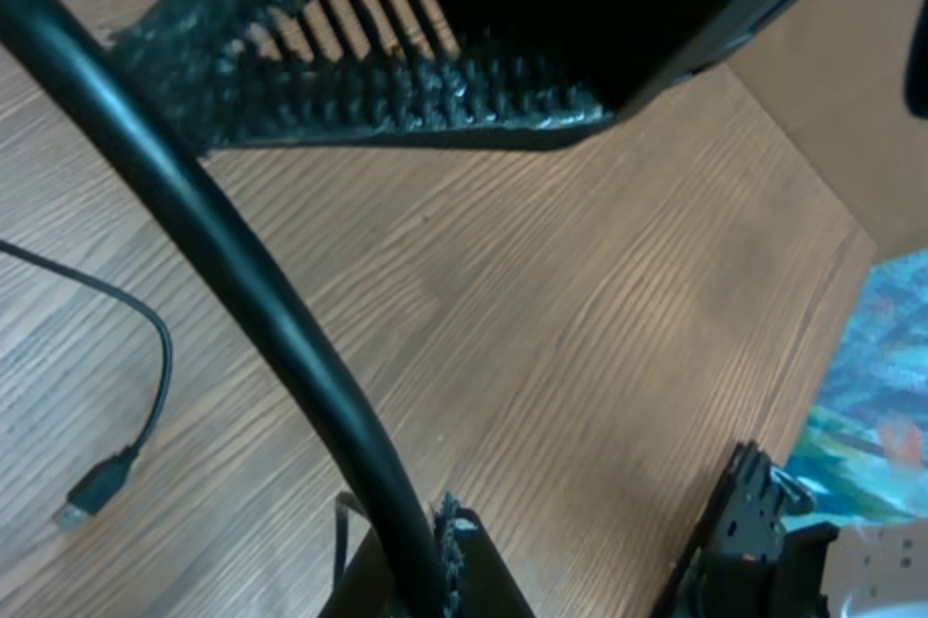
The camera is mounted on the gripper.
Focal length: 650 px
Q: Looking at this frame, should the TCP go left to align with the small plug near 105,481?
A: yes
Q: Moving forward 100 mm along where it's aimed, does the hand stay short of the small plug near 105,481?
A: yes
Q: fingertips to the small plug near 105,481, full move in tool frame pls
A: left: 197 mm, down: 190 mm and forward: 226 mm
